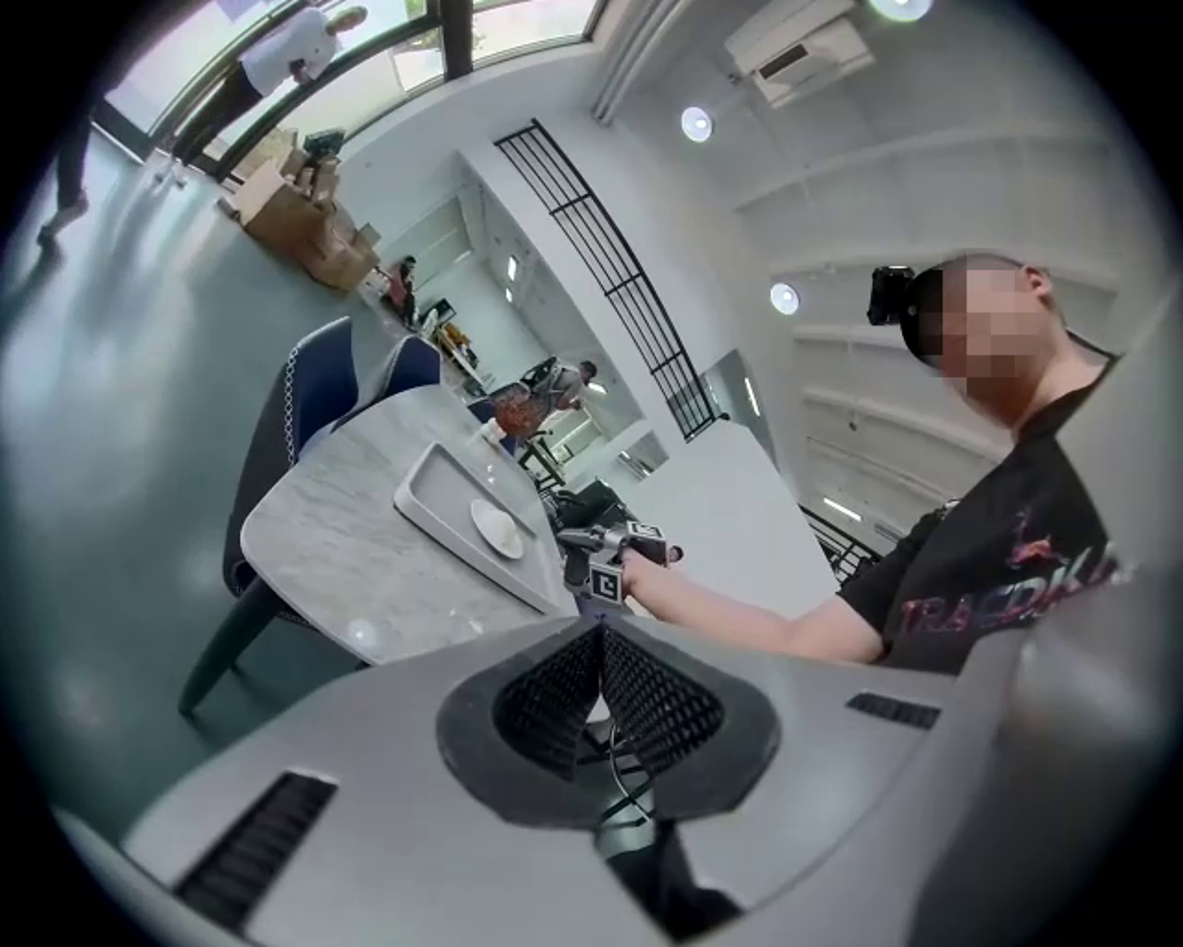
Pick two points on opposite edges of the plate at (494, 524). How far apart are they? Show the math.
Actual size ≈ 15.8 cm
Edges: (471, 502), (522, 553)
Apparent size = √((522 − 471)² + (553 − 502)²) = 72 px
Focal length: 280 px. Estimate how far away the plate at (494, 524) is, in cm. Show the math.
Depth = focal length × actual size ÷ apparent size = 280 × 15.8 ÷ 72 = 61.4 cm
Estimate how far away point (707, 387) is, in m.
4.98
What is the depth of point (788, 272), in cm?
353.0
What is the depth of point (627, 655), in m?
0.09
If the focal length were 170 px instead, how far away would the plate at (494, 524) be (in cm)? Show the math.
Depth = focal length × actual size ÷ apparent size = 170 × 15.8 ÷ 72 = 37.3 cm
